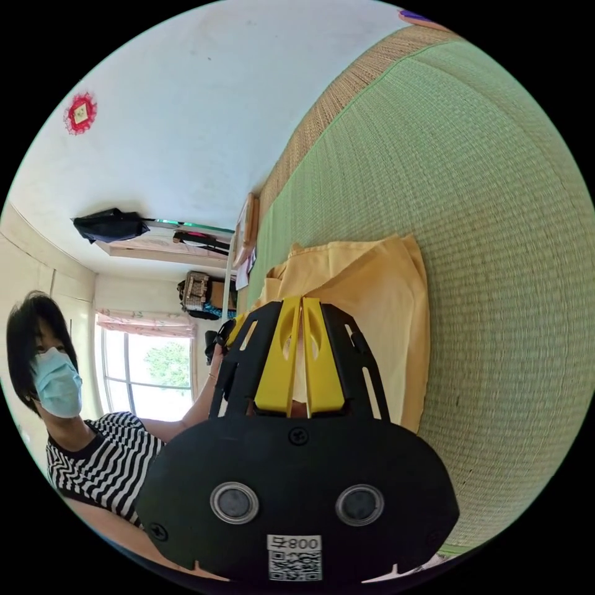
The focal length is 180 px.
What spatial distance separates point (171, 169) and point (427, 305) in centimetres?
122.5

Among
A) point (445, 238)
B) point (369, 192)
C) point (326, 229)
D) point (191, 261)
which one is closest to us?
point (445, 238)

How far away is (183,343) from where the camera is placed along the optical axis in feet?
9.22

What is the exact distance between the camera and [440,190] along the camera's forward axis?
0.433 ft

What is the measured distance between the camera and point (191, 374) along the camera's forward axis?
108.41 inches

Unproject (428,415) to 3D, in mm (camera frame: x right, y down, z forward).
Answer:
(132, 117, 128)

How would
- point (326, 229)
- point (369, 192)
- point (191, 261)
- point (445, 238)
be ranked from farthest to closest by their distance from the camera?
point (191, 261) → point (326, 229) → point (369, 192) → point (445, 238)

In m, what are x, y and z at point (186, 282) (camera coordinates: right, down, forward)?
(-1.701, -0.283, 2.280)

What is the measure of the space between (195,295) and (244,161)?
210.4 cm

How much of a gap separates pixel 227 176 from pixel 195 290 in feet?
6.35

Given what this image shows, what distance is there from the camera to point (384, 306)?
7.38 inches

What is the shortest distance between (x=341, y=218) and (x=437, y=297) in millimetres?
215

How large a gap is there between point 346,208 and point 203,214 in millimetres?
1286

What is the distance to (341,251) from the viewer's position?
26.2 cm

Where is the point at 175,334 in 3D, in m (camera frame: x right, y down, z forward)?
(-2.242, 0.579, 2.655)

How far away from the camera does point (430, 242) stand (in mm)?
151

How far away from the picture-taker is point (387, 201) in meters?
0.20

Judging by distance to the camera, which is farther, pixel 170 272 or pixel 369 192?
pixel 170 272

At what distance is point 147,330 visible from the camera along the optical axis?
2.42m

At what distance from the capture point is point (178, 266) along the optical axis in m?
2.10

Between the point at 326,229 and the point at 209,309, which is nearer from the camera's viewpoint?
the point at 326,229

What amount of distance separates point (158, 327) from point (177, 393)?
4.553 ft

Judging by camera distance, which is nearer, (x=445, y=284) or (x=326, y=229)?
(x=445, y=284)
